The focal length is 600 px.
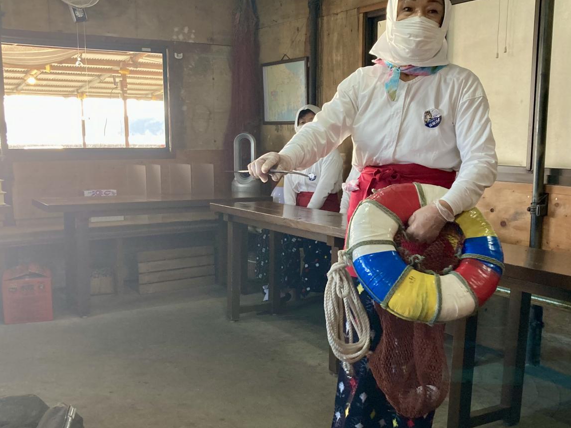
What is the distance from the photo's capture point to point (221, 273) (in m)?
5.69

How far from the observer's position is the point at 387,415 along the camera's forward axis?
85.2 inches

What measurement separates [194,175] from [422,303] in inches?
182

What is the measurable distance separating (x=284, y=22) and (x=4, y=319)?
3.59 m

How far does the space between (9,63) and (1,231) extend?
1573 millimetres

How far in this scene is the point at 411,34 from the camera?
1.96m

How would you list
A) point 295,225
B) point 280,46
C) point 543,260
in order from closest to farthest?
point 543,260 → point 295,225 → point 280,46

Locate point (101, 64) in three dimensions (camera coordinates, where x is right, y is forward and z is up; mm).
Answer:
(-1797, 5987, 1451)

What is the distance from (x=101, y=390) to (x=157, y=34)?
12.6ft

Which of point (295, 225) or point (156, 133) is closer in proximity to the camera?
point (295, 225)

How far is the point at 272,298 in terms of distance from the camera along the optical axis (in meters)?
4.67

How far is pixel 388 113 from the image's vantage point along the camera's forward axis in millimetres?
2027

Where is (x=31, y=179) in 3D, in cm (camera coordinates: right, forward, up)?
(-227, 543, 30)

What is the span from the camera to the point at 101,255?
222 inches

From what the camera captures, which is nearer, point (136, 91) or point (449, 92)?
point (449, 92)

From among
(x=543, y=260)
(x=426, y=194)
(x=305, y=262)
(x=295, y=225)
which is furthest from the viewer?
(x=305, y=262)

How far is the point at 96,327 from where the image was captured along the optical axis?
14.4 ft

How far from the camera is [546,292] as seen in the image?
88.6 inches

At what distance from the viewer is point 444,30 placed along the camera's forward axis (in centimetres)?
202

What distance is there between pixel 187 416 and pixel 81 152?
11.8 ft

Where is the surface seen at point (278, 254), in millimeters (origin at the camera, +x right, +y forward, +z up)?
(-56, 4676, -317)

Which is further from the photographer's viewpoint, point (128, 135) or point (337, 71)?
point (128, 135)

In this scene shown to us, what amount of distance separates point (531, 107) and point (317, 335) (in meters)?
2.03
